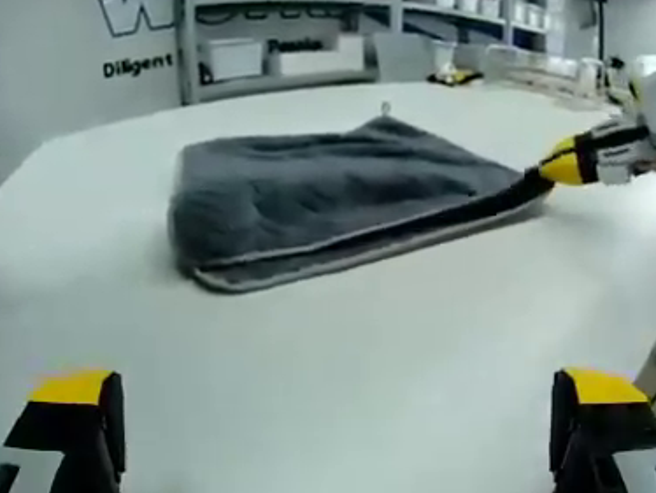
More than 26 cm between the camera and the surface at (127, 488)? Nope.
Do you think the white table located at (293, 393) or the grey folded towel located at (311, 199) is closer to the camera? The white table, I think.
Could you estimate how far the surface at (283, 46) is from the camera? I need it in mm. I'd estimate 2641 mm.
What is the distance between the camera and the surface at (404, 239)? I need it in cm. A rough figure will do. The surface at (404, 239) sits about 28 cm away.
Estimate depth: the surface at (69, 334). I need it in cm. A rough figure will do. It's roughly 20 cm from the lens.
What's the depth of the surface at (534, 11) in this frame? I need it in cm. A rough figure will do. That's 316 cm.
